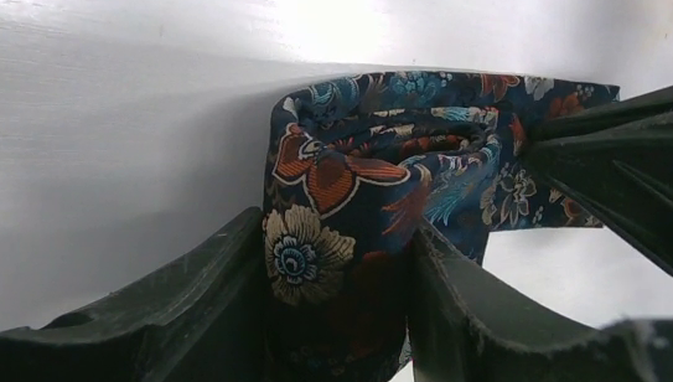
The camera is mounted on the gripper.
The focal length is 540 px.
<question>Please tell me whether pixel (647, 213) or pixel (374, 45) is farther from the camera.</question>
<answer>pixel (647, 213)</answer>
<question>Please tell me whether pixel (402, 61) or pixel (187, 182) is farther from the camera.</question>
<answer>pixel (402, 61)</answer>
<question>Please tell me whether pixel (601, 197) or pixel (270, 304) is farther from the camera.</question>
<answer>pixel (601, 197)</answer>
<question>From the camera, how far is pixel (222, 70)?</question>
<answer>~6.0 in</answer>
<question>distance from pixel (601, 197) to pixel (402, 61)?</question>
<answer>~4.2 in</answer>
